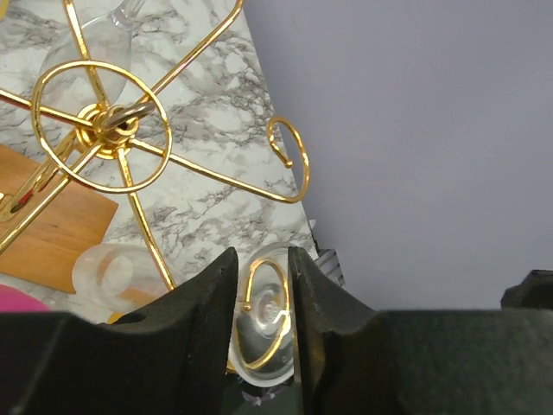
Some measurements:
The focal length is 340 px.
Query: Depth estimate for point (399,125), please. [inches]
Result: 23.9
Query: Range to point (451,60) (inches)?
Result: 20.6
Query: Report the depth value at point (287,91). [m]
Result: 0.738
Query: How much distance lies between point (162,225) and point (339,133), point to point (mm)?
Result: 396
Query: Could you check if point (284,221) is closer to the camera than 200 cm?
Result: Yes.
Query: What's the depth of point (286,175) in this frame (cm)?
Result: 71.6
